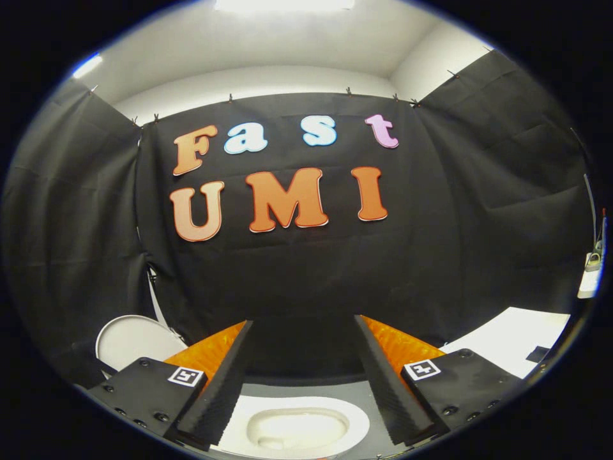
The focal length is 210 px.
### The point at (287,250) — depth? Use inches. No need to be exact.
Roughly 41 in.

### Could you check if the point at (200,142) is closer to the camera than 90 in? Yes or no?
Yes.

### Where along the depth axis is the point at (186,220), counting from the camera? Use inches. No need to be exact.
Roughly 41 in.

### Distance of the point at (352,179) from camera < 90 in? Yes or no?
Yes.

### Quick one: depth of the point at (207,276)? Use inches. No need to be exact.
Roughly 41 in.

